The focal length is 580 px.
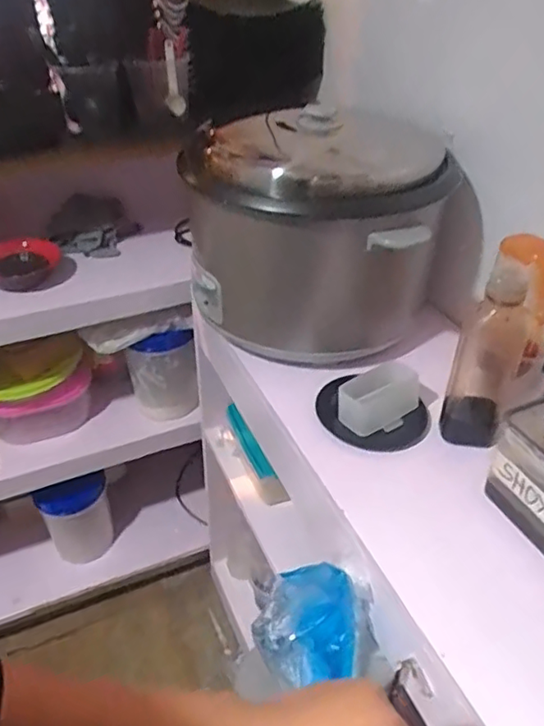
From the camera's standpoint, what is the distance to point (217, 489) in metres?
1.391

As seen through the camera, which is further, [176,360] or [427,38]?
[176,360]

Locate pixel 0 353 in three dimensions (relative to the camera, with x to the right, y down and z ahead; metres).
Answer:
(-0.470, -0.016, 1.008)

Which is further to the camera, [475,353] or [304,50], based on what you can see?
[304,50]

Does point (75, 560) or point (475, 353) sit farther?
point (75, 560)

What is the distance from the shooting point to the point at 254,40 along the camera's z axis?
1038mm

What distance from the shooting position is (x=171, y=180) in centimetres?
114.5

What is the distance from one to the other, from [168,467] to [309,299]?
0.827 meters

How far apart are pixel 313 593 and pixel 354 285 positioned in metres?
0.372

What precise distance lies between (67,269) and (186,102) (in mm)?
363

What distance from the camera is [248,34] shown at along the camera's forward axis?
1.020 metres

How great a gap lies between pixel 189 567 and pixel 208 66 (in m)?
1.122

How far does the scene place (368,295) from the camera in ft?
2.552

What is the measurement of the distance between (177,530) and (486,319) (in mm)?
1049

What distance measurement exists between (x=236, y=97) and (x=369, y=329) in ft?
1.809

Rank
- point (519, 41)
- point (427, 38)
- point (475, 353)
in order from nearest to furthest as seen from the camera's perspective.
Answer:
point (475, 353), point (519, 41), point (427, 38)

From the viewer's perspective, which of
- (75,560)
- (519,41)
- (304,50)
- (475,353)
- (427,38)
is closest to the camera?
(475,353)

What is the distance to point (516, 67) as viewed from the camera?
71.9cm

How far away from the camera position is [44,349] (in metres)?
1.053

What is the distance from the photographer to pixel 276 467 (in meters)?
1.055

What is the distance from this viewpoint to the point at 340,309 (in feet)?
2.569

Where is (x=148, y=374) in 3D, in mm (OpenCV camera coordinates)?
(-247, 22, 1172)

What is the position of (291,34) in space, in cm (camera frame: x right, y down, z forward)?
(3.6, -60.7, 107.7)
